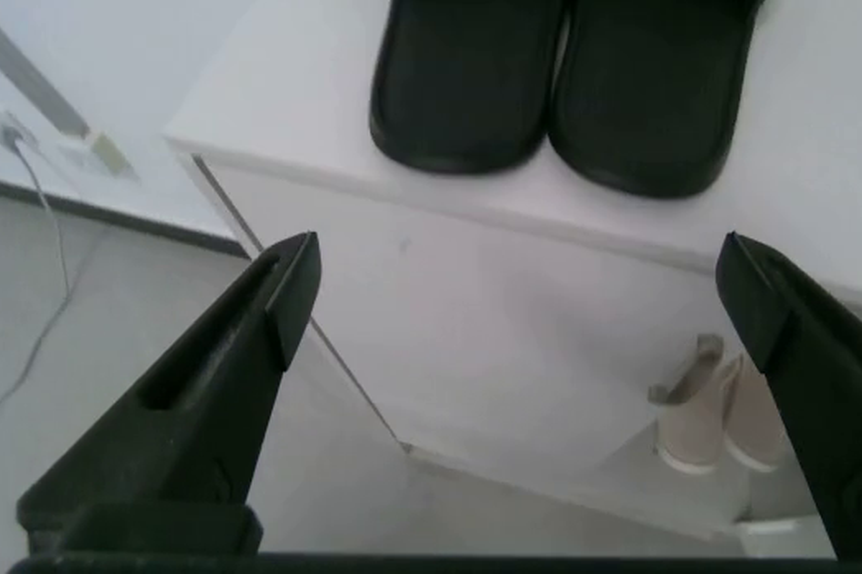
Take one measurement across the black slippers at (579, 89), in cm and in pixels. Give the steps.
Real span ≈ 16.4 cm
Endpoints: (374, 89), (741, 89)
Apparent span = 741 − 374 = 367 px
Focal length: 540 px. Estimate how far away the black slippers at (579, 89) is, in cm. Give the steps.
Depth = focal length × real span ÷ apparent span = 540 × 16.4 ÷ 367 = 24.1 cm
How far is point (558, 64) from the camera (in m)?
0.25
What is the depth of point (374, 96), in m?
0.24
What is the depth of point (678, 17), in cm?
24.3
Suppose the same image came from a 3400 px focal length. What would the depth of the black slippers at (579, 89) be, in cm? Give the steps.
Depth = focal length × real span ÷ apparent span = 3400 × 16.4 ÷ 367 = 151.9 cm
